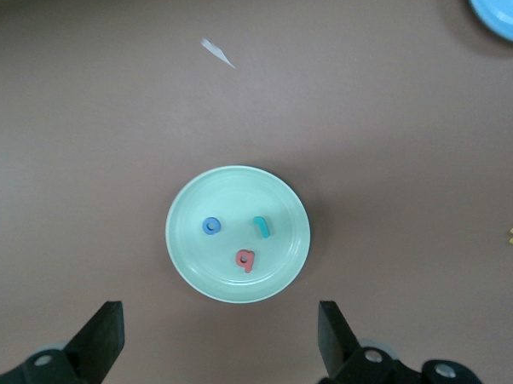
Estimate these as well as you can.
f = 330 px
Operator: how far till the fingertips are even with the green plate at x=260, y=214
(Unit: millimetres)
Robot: Approximately 303 mm.
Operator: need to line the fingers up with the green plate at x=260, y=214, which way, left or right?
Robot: Right, as far as I can tell.
